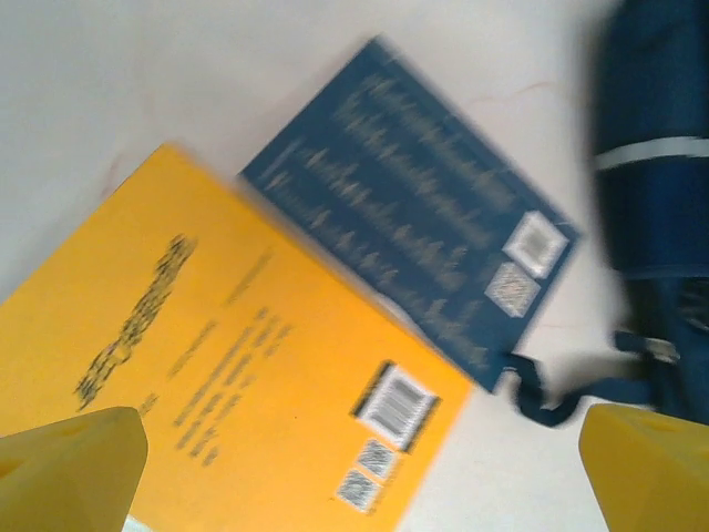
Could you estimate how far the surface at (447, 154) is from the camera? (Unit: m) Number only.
0.261
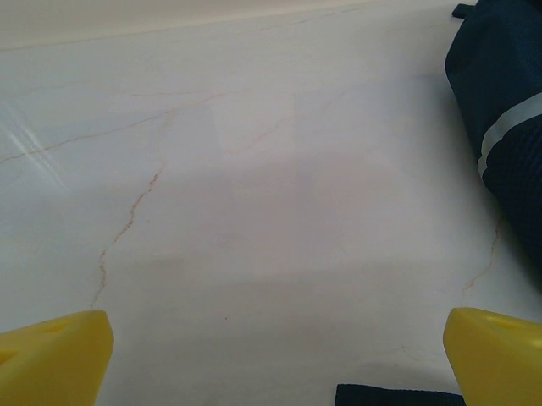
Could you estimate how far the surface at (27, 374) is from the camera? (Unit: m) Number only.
0.065
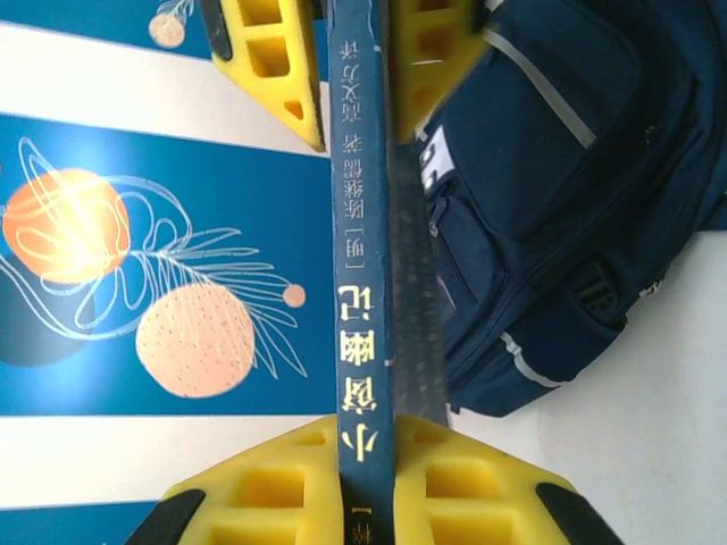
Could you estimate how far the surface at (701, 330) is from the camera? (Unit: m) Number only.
0.296
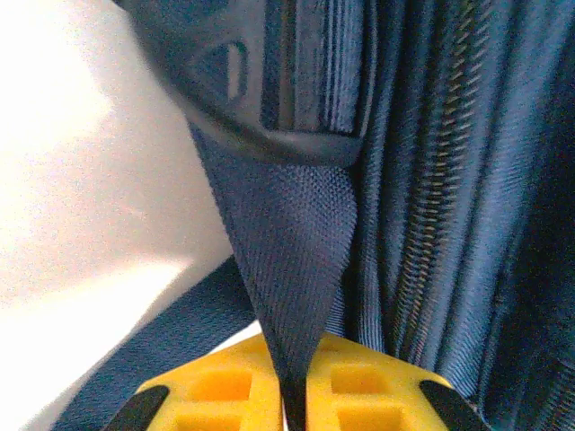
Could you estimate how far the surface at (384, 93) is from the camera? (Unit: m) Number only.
0.084
